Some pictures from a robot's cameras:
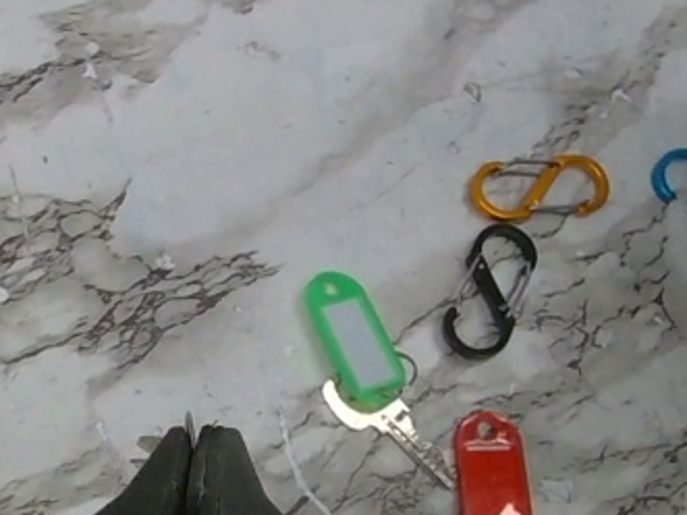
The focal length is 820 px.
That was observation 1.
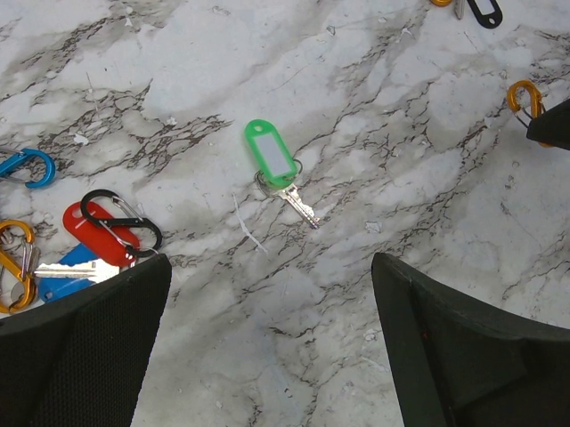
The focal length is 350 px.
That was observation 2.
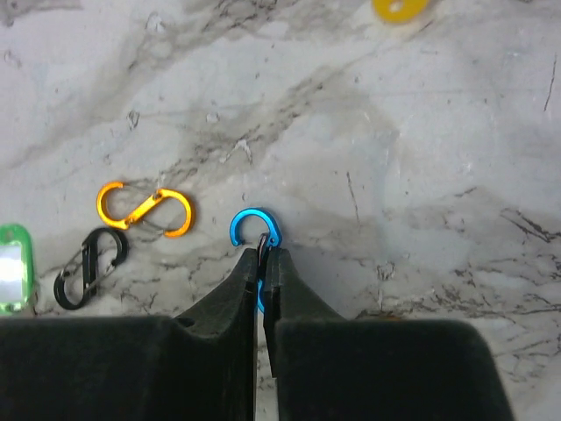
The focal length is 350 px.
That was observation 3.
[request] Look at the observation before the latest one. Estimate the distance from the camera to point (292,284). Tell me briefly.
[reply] The photo places point (292,284) at a depth of 216 mm.
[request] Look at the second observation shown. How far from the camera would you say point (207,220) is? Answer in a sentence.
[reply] The estimated depth of point (207,220) from the camera is 216 mm.
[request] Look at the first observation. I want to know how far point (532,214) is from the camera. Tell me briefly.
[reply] Along the camera's viewing axis, point (532,214) is 302 mm out.
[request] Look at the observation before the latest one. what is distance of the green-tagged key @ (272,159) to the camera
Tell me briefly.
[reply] The depth of the green-tagged key @ (272,159) is 221 mm.
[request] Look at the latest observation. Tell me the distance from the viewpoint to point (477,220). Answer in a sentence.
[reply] Seen from the camera, point (477,220) lies at a depth of 137 mm.
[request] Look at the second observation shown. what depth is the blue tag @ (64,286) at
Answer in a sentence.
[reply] The camera is separated from the blue tag @ (64,286) by 195 mm.
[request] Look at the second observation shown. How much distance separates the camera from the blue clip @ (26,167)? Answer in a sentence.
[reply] The blue clip @ (26,167) has a depth from the camera of 205 mm.
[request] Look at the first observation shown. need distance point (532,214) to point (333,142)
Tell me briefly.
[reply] Straight-line distance, point (532,214) to point (333,142): 75 mm.
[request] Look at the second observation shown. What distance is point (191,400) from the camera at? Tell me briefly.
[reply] Point (191,400) is at a depth of 198 mm.
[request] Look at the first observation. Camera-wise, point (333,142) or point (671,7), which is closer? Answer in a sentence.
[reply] When point (333,142) and point (671,7) are compared by distance to the camera, the closer is point (333,142).
